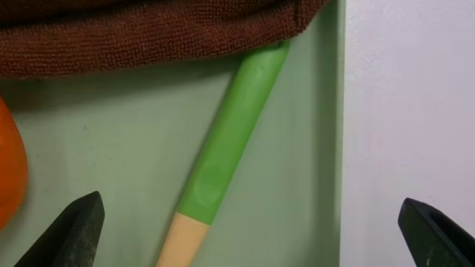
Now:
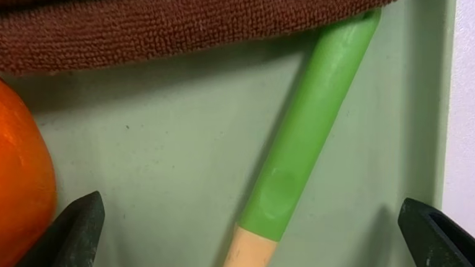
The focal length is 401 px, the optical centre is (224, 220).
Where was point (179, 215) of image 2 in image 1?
[129, 202]
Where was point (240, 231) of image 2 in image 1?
[178, 215]
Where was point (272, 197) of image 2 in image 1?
[204, 187]
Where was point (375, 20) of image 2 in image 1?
[285, 49]
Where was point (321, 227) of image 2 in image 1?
[247, 215]
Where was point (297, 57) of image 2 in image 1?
[227, 76]
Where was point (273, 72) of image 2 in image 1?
[207, 87]
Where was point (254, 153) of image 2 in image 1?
[192, 152]
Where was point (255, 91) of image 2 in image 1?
[193, 102]
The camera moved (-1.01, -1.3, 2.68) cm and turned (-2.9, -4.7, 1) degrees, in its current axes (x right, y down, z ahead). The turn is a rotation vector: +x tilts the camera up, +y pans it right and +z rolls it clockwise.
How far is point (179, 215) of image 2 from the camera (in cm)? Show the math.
Match in image 1: (129, 202)
Lens distortion: small
Without the rotation = (129, 202) rotated by (2.9, 4.7, -1) degrees = (162, 183)
Shift in y = 183 - 215 = -32 px
Pixels from centre = 183 - 220 = -37 px
Depth = (focal length * move down - pixels from centre * move ahead) / shift = (401 * (-1.3) - (-37) * 2.68) / (-32) = (-521.3 - (-99.16)) / (-32) = -422.14 / (-32) = 13.2 cm
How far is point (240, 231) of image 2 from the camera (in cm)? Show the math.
Match in image 1: (178, 215)
Lens distortion: small
Without the rotation = (178, 215) rotated by (2.9, 4.7, -1) degrees = (211, 195)
Shift in y = 195 - 231 = -36 px
Pixels from centre = 195 - 220 = -25 px
Depth = (focal length * move down - pixels from centre * move ahead) / shift = (401 * (-1.3) - (-25) * 2.68) / (-36) = (-521.3 - (-67)) / (-36) = -454.3 / (-36) = 12.6 cm
